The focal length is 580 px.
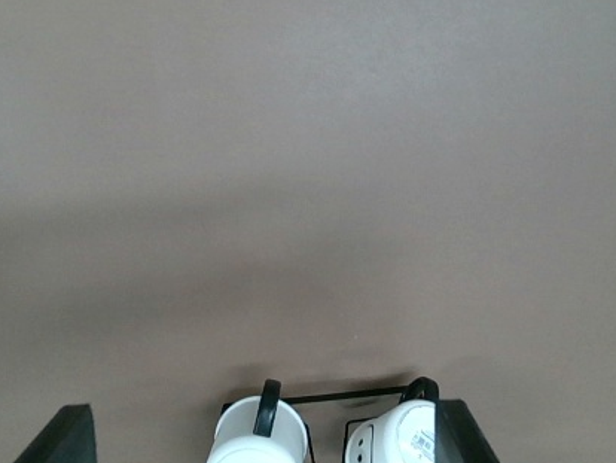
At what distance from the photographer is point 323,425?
67.0cm

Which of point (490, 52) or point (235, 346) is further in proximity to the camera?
point (235, 346)

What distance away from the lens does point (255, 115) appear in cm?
59.6

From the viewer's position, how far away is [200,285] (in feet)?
2.084

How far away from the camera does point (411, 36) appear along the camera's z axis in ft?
1.897

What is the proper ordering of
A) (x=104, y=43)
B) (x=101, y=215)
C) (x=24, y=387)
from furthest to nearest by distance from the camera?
(x=24, y=387), (x=101, y=215), (x=104, y=43)

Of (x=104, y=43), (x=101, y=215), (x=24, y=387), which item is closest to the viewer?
(x=104, y=43)

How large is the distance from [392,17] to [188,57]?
212mm

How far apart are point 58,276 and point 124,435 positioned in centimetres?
20.0

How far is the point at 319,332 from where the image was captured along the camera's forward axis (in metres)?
0.646

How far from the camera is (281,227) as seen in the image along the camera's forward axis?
62.1 cm

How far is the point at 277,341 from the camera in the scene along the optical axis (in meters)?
0.649

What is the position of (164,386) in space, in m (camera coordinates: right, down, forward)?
(-0.163, 0.175, 0.661)

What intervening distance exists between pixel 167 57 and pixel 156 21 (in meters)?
0.037

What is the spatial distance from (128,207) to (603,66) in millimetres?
519

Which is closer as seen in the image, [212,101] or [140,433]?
[212,101]

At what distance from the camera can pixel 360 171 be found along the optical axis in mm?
608

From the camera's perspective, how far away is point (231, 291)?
0.636 meters

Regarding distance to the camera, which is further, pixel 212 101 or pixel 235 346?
pixel 235 346

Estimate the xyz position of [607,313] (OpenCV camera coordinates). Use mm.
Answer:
(330, 90, 639)

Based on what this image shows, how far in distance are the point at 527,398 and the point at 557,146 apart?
0.284 metres

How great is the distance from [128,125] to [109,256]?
0.145 meters

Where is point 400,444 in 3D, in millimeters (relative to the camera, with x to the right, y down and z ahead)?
(81, 187, 516)
